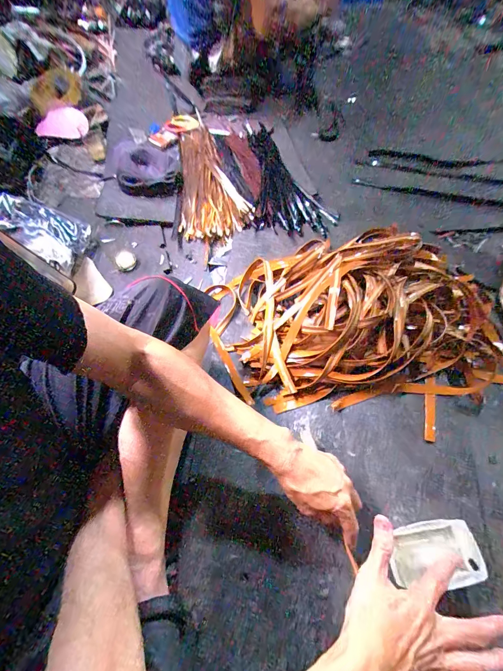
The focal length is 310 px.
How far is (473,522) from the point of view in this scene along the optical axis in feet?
1.404

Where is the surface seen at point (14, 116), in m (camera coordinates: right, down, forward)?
(-0.752, -0.694, 0.982)

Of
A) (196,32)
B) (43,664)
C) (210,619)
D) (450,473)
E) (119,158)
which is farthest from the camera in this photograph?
(196,32)

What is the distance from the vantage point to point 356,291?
1.804 ft

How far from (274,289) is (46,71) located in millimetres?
1358

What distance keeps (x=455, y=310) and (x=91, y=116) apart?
123.5 centimetres

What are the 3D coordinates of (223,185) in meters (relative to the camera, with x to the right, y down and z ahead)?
(-0.080, -0.437, 0.905)

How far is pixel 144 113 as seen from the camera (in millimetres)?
1224

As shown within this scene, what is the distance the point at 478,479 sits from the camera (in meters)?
0.460

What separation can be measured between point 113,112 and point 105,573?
1.403 meters

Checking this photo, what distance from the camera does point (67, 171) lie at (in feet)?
3.169

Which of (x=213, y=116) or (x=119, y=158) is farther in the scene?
(x=213, y=116)

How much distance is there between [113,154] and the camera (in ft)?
3.361

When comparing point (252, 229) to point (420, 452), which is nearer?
point (420, 452)

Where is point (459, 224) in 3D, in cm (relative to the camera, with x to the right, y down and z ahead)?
(57.3, -30.4, 86.3)

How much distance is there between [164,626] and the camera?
1.248 ft

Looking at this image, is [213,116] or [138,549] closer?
[138,549]

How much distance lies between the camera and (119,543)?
0.404 meters

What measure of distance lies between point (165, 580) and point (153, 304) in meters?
0.367

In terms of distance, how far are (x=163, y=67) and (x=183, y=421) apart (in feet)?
5.207

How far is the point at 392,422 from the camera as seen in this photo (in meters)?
0.504

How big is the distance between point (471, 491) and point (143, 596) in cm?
46.6

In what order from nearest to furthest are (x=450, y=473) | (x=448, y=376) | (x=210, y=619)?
(x=210, y=619), (x=450, y=473), (x=448, y=376)
